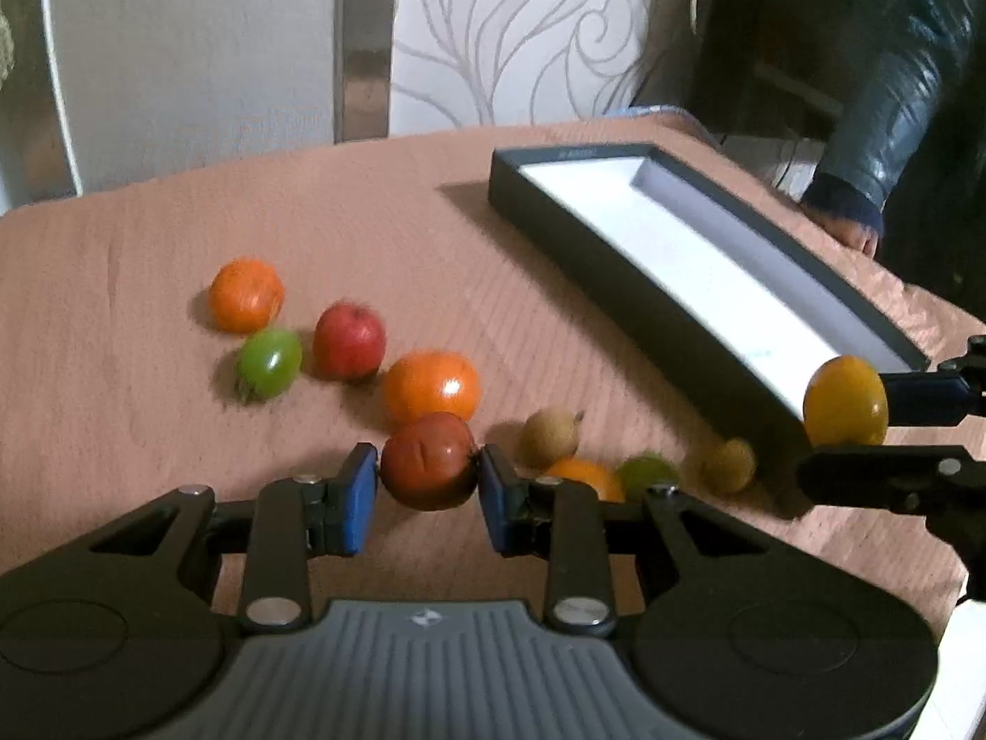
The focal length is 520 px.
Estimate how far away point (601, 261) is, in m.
0.278
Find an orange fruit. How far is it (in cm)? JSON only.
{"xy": [246, 292], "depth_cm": 24.1}
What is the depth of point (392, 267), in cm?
30.6
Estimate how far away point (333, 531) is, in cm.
10.4
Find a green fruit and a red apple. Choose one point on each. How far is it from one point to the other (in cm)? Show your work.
Green fruit: pixel (269, 361), depth ≈ 21.2 cm
Red apple: pixel (350, 339), depth ≈ 22.1 cm
Offset in the image plane ≈ 3.5 cm
Depth offset = 22.1 − 21.2 = 0.9 cm
Total distance = √(offset in the image plane² + depth offset²) = √(3.5² + 0.9²) = 3.6 cm
